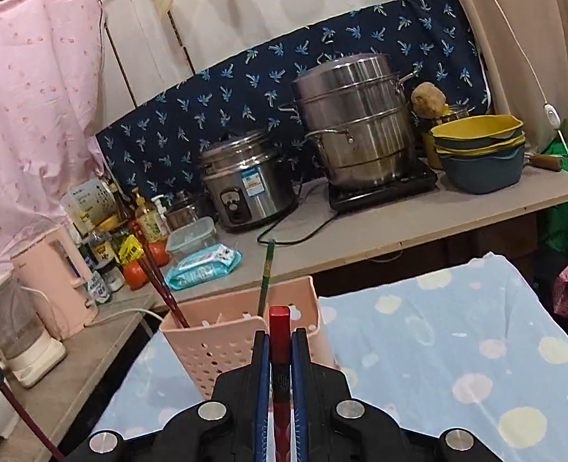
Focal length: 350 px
Tell me how far into the scene pixel (154, 200) sits, measured from the camera.
=> 1.256 metres
Guess how far pixel (518, 87) is from the lens.
=> 0.868 metres
Which of these is closer to the viewer: pixel (78, 129) or pixel (491, 288)?
=> pixel (491, 288)
